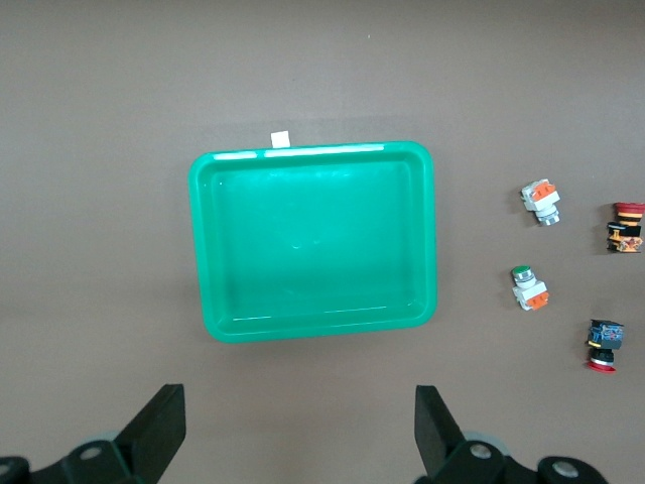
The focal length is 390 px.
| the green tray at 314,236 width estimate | 32.9 centimeters |
